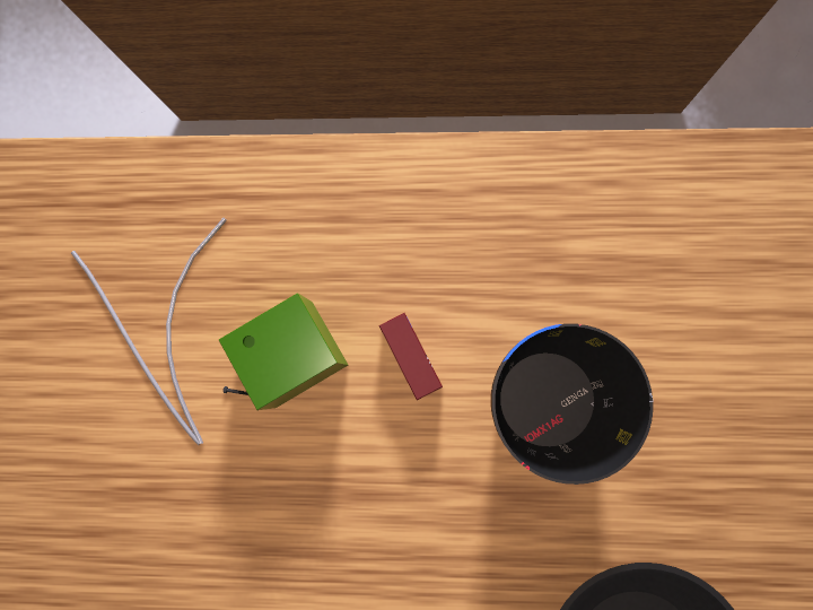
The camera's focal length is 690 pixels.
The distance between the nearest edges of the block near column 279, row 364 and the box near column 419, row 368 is 1.4 inches.
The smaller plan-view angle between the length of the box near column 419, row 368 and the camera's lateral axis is 63 degrees.
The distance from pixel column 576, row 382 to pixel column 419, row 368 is 4.8 inches.
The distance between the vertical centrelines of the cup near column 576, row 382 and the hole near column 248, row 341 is 8.8 inches.
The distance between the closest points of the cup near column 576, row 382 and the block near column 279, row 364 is 4.4 inches.
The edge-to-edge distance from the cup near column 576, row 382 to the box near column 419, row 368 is 1.5 inches.
